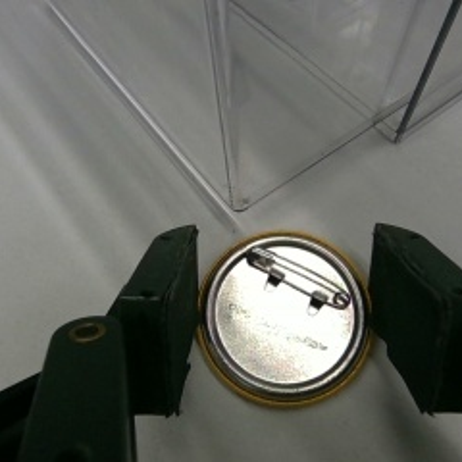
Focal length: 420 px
Planning a pinch grasp on the round metal-backed pin badge: how wide is it? Reply in plain English.
Maybe 35 millimeters.
Find the distance between the round metal-backed pin badge and the camera. Reply in plain English.
It's about 93 millimeters away.
